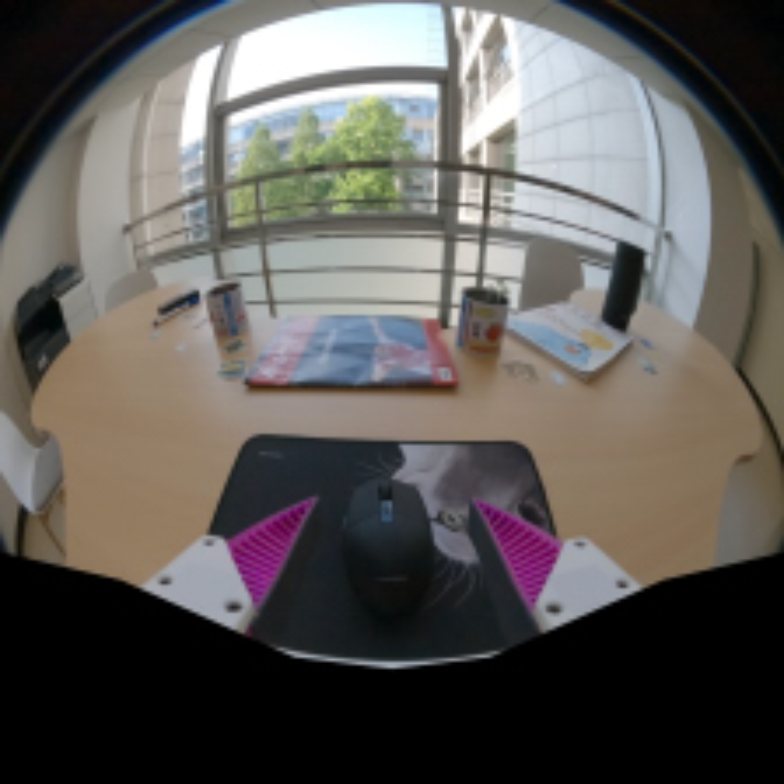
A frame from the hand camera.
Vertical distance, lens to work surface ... 0.232 m
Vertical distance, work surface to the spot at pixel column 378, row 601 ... 0.028 m
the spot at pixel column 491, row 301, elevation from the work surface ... 0.080 m
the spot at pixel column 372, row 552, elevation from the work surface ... 0.046 m
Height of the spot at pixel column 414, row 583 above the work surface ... 0.037 m
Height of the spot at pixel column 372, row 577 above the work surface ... 0.039 m
